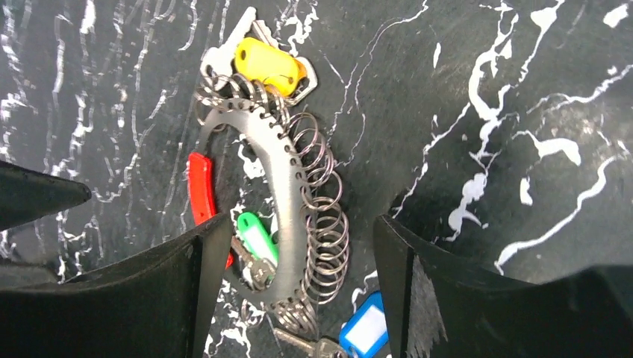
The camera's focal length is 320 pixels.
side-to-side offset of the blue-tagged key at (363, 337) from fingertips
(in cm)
3.4 cm to the right
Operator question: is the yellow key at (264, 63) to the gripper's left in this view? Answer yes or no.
yes
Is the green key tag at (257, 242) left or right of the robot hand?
left
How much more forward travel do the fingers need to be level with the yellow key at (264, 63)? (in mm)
78 mm
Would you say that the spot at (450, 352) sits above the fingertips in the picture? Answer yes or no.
no
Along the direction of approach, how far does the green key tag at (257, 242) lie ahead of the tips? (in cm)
2.2 cm
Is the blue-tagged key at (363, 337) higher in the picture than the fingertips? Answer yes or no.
no
